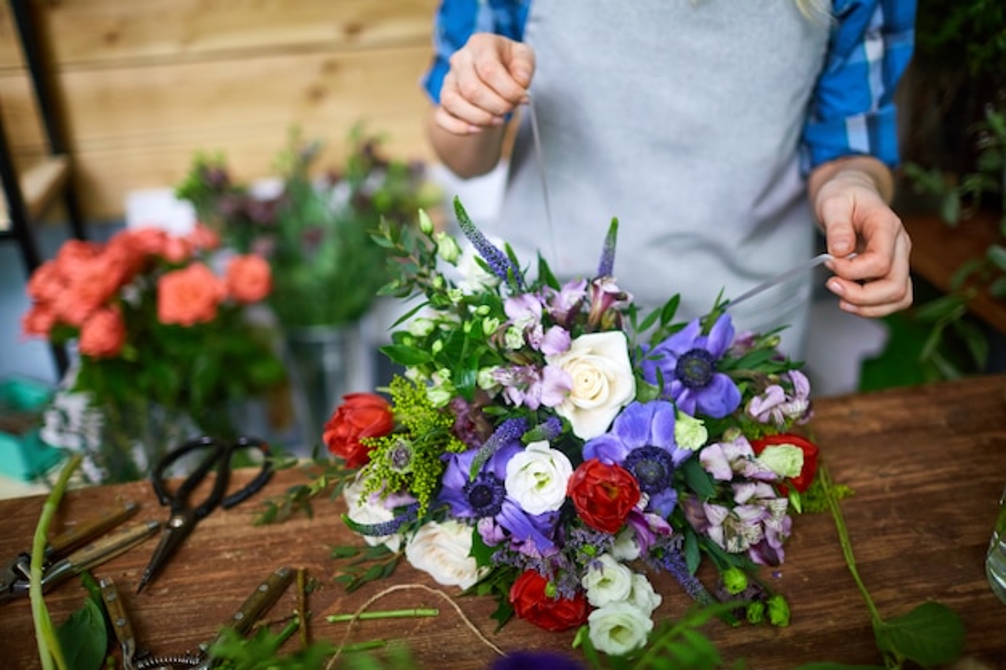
**Please determine whether the scissors seen at 192,482 is closer to the camera than the pink rose cluster. (yes/no)**
yes

**Which of the vase with greenery seen at 315,248 and the floral arrangement in background seen at 568,444 is the camera farther from?**
vase with greenery

**For this image, determine the depth of the spot at pixel 804,522. Use metres. Number only.**
0.82

**How far away from the viewer does the spot at pixel 286,10 sit, in metres? Number only.**
1.48

